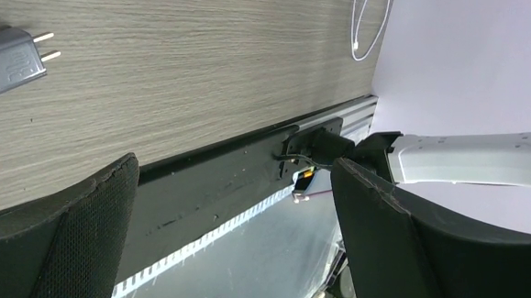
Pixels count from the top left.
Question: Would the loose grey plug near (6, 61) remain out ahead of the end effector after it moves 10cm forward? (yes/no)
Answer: No.

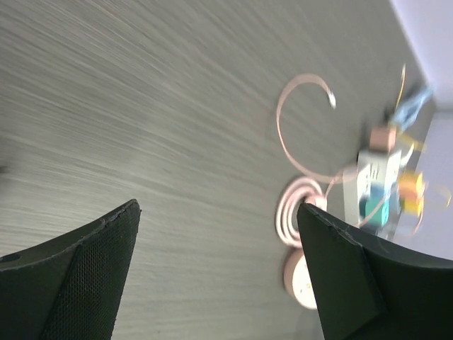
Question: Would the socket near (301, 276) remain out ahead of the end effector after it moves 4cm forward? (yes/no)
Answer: Yes.

